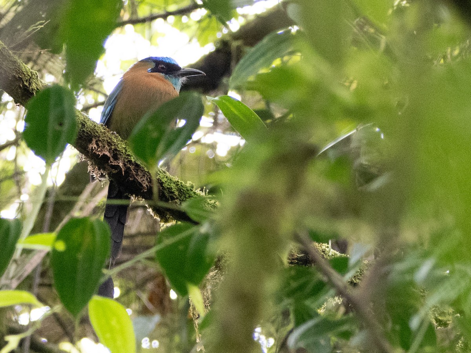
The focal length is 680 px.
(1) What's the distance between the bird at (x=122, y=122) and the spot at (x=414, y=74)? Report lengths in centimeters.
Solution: My estimate is 62.1 cm.
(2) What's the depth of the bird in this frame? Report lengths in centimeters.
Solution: 93.7 cm, roughly.
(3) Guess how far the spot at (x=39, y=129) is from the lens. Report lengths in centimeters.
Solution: That's 42.2 cm.
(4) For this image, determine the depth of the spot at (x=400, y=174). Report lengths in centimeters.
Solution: Around 36.9 cm.
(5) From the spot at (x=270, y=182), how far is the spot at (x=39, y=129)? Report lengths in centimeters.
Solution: The distance is about 15.2 cm.
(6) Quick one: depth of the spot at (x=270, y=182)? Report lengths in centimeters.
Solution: 37.4 cm.
